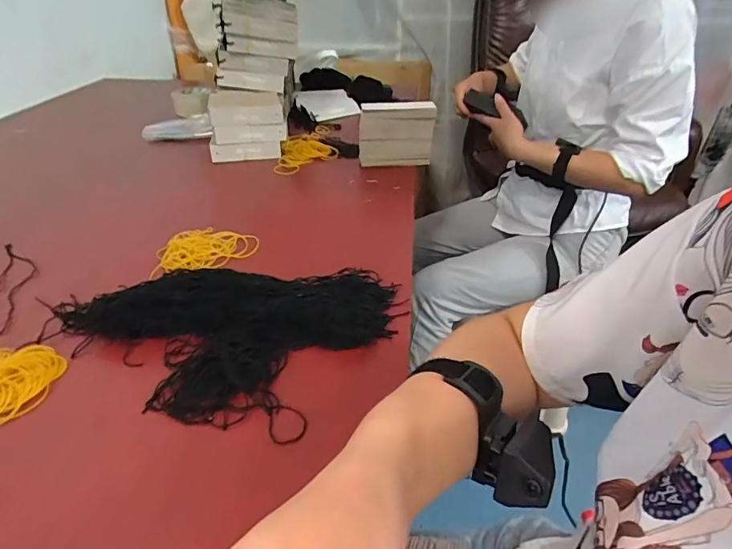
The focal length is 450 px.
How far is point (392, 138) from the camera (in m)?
0.791
